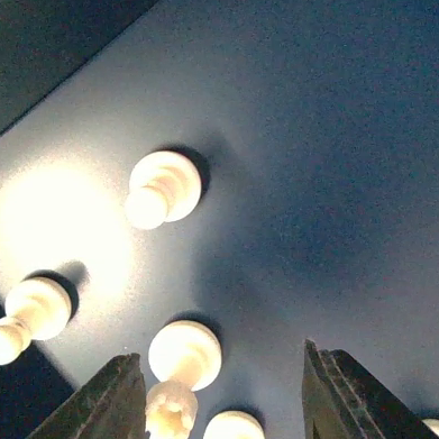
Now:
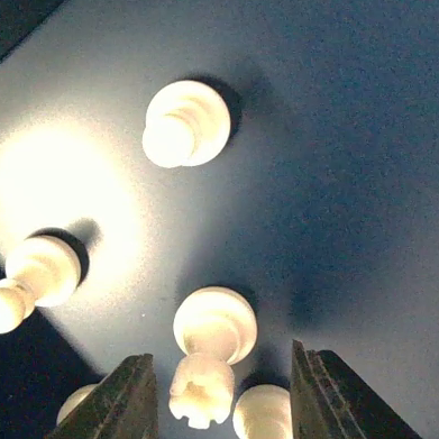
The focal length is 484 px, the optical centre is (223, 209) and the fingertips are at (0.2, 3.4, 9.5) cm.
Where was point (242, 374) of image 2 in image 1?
[207, 401]
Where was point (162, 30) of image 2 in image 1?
[146, 108]
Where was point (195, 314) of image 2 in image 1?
[168, 345]
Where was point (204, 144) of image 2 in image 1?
[178, 205]
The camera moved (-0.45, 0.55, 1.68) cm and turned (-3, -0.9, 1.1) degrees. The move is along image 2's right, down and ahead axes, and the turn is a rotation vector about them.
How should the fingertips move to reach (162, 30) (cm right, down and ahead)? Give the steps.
Same point in image 1: (146, 108)
Lens distortion: small
With the camera's turn undone = (146, 108) rotated by (3, 0.9, -1.1) degrees = (151, 83)
Shift in y = 83 - 30 = 53 px
Pixels from centre = 83 - 209 = -126 px
Depth = (focal length * move down - pixels from centre * move ahead) / shift = (484 * 0.55 - (-126) * 1.68) / 53 = (266.2 - (-211.68)) / 53 = 477.88 / 53 = 9.0 cm
Right of the camera = (x - centre x) * depth / focal length = (162 - 223) * 9.0 / 484 = -1.1 cm
Down from the camera = (y - centre y) * depth / focal length = (30 - 209) * 9.0 / 484 = -3.3 cm
Offset = (right, down, depth) - fingertips = (-1.1, -3.3, 9.0) - (0.2, 3.4, 9.5) = (-1.3, -6.7, -0.5) cm
Is that point where the fingertips would close? no
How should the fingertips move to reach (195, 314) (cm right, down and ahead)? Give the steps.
Same point in image 1: (168, 345)
Lens distortion: small
With the camera's turn undone = (168, 345) rotated by (3, 0.9, -1.1) degrees = (179, 319)
Shift in x = 179 - 195 = -16 px
Pixels from centre = 179 - 223 = -44 px
Depth = (focal length * move right - pixels from centre * move ahead) / shift = (484 * (-0.45) - (-44) * 1.68) / (-16) = (-217.8 - (-73.92)) / (-16) = -143.88 / (-16) = 9.0 cm
Right of the camera = (x - centre x) * depth / focal length = (195 - 223) * 9.0 / 484 = -0.5 cm
Down from the camera = (y - centre y) * depth / focal length = (314 - 209) * 9.0 / 484 = 2.0 cm
Offset = (right, down, depth) - fingertips = (-0.5, 2.0, 9.0) - (0.2, 3.4, 9.5) = (-0.7, -1.4, -0.5) cm
Is that point where the fingertips would close? maybe
